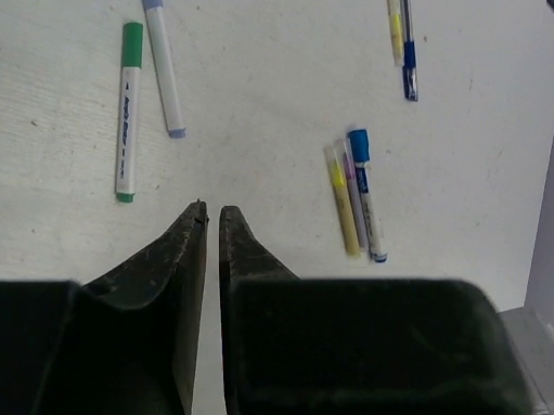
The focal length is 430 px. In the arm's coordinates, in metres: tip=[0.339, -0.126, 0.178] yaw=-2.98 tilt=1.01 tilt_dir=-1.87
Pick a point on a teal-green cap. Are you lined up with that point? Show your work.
Teal-green cap: pixel (131, 59)
Going straight down, the gripper lands at: (80, 187)
Error right in the image ≈ 0.031 m
Error up in the image ≈ 0.086 m
Image right, in the arm's axes = (cos(yaw), sin(yaw)) = (cos(-2.98), sin(-2.98)) = (-0.987, -0.161)
Image up, in the arm's axes = (-sin(yaw), cos(yaw)) = (0.161, -0.987)
Move = error right × image right + error up × image up = 0.031 × (-0.987, -0.161) + 0.086 × (0.161, -0.987) = (-0.017, -0.090) m
Target = tip + move = (0.339, -0.126) + (-0.017, -0.090) = (0.322, -0.216) m
Distance to move = √((-0.017)² + (-0.090)²) = 0.092 m
Lined up (within 0.02 m)? 0.092 ≥ 0.02, so no
